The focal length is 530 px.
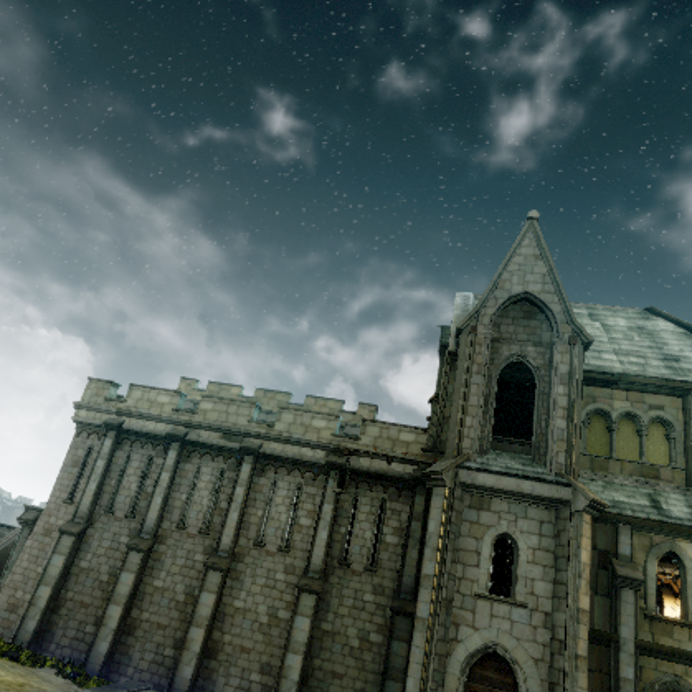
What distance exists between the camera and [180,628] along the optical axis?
1736 cm

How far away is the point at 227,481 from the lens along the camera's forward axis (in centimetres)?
2005

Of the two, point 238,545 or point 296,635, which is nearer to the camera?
point 296,635

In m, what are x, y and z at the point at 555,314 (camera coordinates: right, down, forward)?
(7.29, -0.96, 19.60)

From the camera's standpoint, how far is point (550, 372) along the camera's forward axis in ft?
62.3

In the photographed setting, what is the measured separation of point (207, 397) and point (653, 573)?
16654 millimetres

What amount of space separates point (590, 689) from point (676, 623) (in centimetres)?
314

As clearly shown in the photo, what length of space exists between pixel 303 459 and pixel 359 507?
2780 mm

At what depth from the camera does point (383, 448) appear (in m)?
19.9

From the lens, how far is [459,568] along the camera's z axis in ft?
52.0

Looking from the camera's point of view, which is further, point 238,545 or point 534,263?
point 534,263

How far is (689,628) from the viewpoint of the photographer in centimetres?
1540

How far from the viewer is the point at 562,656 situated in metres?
14.3

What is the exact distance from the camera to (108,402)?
22037 millimetres

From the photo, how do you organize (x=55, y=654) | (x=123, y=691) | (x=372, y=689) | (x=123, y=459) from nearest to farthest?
(x=123, y=691)
(x=372, y=689)
(x=55, y=654)
(x=123, y=459)

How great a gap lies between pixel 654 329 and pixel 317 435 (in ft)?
51.3

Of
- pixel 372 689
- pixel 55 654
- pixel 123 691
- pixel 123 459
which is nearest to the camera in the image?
pixel 123 691

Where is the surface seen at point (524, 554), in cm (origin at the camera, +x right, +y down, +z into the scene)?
(528, 632, 1588)

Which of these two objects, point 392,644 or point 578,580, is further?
point 392,644

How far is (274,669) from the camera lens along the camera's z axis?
1650cm

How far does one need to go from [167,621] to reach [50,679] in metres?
4.02

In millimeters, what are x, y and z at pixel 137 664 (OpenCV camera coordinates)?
(-7227, 11094, 16806)

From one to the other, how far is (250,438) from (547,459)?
10.8 m
